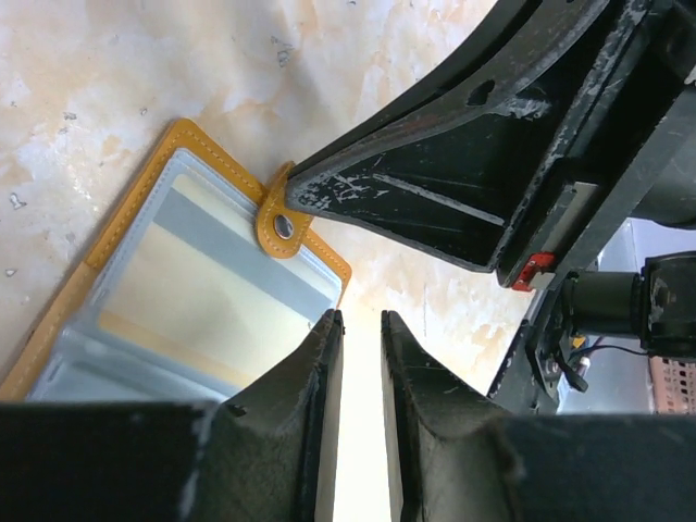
<question>Is point (246, 244) at less than 0.093 m from the camera?</question>
<answer>No.</answer>
<question>Is point (274, 108) at less than 0.08 m from the camera?</question>
<answer>No.</answer>
<question>Is point (567, 120) at less than 0.2 m from the camera?</question>
<answer>Yes.</answer>
<question>Is point (417, 133) at less than 0.08 m from the camera?</question>
<answer>No.</answer>
